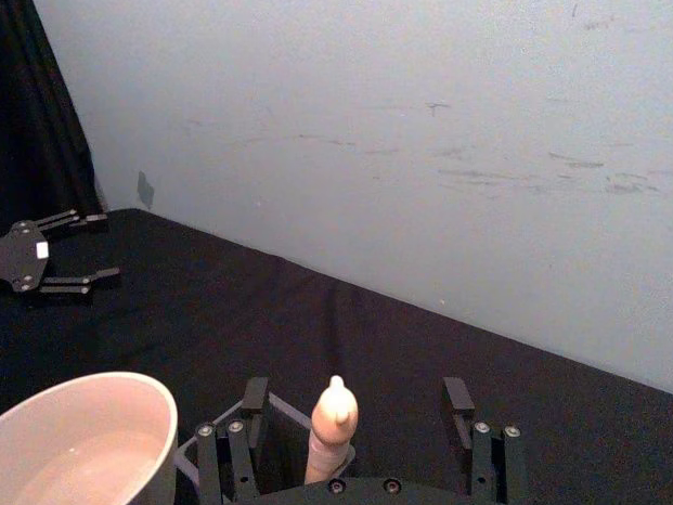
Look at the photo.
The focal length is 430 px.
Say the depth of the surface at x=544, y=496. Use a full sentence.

The surface at x=544, y=496 has a depth from the camera of 27.9 cm.

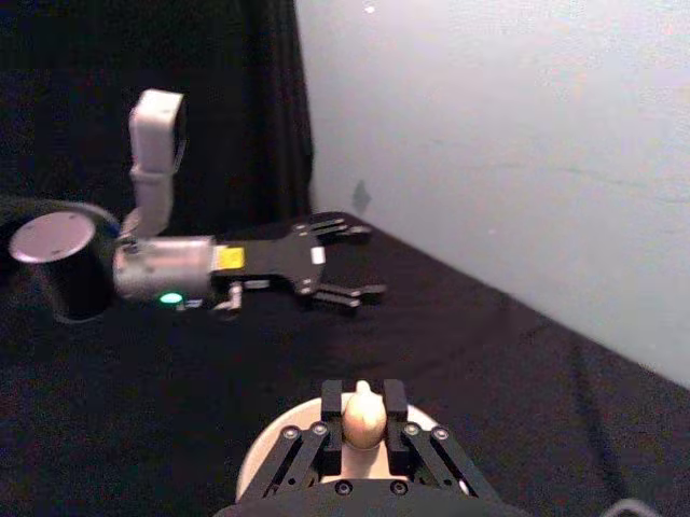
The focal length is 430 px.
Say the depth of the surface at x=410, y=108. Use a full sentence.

The surface at x=410, y=108 has a depth from the camera of 65.1 cm.

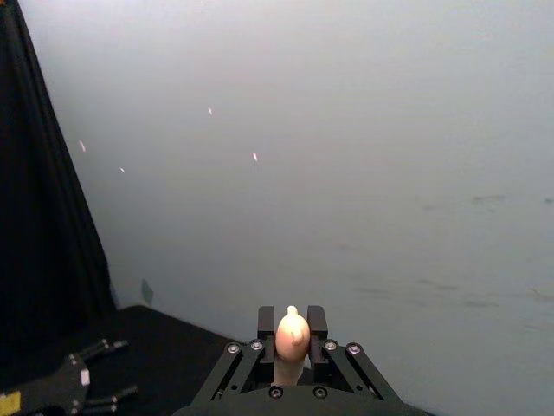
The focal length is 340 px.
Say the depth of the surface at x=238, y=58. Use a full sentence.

The surface at x=238, y=58 has a depth from the camera of 49.4 cm.

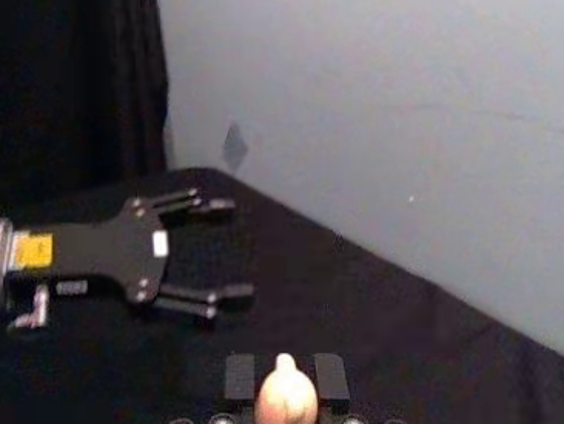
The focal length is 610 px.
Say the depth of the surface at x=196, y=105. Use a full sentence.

The surface at x=196, y=105 has a depth from the camera of 91.7 cm.

